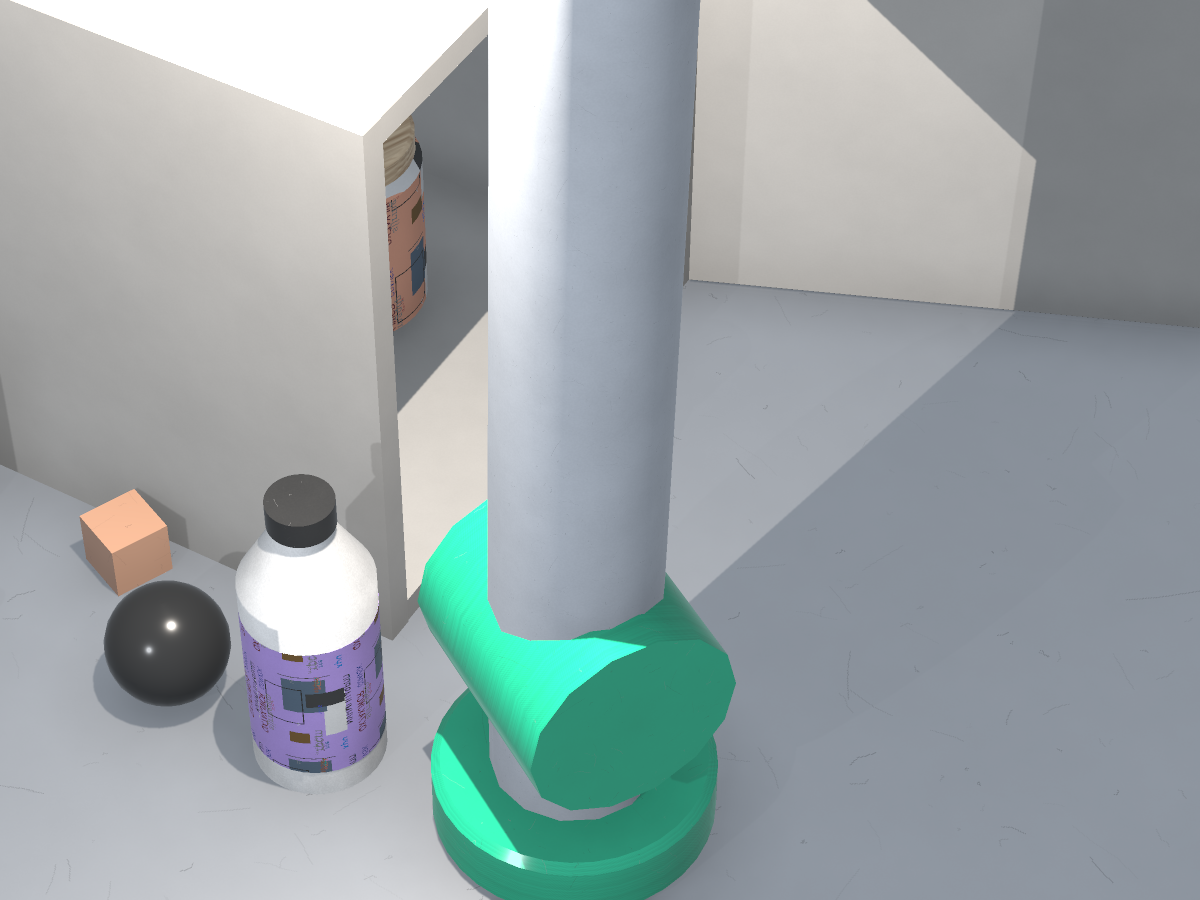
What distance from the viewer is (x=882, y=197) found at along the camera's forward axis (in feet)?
5.142

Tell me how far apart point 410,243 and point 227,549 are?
0.182 metres

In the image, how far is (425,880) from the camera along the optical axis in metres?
1.358

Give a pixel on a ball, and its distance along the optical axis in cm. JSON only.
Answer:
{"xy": [167, 643], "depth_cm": 138.5}

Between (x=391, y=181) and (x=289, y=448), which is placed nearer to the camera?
(x=289, y=448)

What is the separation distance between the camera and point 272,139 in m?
1.267

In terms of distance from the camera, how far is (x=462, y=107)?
161.8 cm

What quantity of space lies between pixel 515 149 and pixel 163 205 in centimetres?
28.7

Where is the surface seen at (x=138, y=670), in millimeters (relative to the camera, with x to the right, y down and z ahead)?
(-204, 97, 1389)

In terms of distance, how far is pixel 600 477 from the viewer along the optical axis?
3.905ft

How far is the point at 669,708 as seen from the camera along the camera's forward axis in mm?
1282

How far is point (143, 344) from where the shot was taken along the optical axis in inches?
55.29

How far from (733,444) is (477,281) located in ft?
0.540

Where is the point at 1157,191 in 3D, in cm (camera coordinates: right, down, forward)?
(27.3, -12.7, 154.2)

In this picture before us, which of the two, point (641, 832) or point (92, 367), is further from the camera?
point (92, 367)

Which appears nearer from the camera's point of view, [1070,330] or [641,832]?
[641,832]

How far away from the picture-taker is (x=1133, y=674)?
1442 mm

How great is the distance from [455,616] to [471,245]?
1.221 feet
